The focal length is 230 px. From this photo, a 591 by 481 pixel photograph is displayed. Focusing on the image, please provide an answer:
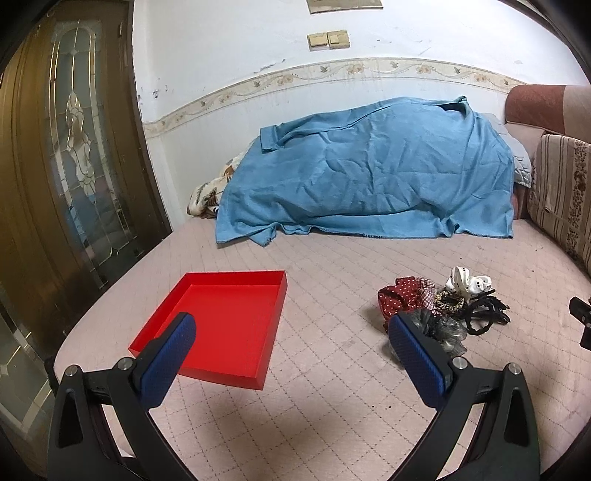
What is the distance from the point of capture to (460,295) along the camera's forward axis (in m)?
0.294

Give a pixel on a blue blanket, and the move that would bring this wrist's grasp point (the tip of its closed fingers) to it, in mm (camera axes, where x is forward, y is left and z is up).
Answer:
(369, 174), offset (439, -208, 235)

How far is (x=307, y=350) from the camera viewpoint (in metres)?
0.309

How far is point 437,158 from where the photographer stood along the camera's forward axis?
1.626 feet

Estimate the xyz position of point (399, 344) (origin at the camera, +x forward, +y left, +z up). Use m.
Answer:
(0.088, -0.048, -0.043)

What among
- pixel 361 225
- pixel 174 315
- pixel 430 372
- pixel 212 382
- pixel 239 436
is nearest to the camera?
pixel 430 372

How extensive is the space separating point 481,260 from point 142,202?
1416 mm

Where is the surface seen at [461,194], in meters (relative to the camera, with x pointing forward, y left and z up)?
(0.517, -0.491, 0.157)

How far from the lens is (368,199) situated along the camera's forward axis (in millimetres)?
590

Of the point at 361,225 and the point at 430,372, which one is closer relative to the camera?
the point at 430,372

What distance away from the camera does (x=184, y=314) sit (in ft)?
0.322

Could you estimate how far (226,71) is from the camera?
788 millimetres

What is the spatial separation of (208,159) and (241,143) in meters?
0.205

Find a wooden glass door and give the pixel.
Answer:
[74, 167]

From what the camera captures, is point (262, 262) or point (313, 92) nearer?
point (262, 262)

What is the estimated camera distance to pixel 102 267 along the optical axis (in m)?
0.780

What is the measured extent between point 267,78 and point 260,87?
0.166 feet

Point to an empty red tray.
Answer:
[229,326]

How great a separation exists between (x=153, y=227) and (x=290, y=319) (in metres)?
1.084

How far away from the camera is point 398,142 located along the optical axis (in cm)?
53.5
